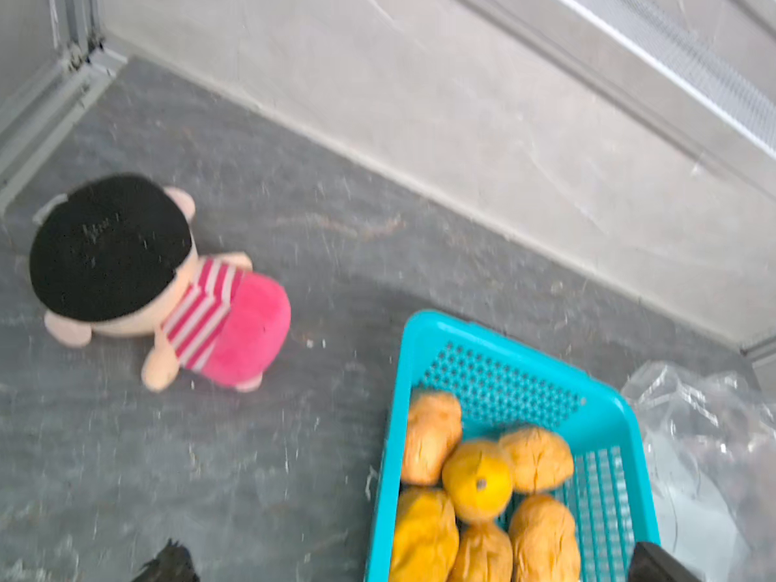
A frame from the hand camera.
in the photo, does the teal basket at (512, 385) have to go down or up to get to the pink plush doll? Answer in JSON.
=> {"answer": "up"}
which way should the teal basket at (512, 385) move sideways to be horizontally centered in the image? one word please. Answer in JSON.
=> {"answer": "left"}
Along the image's horizontal axis, which side of the pink plush doll do the jaws fall on? Answer in JSON.
=> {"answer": "right"}
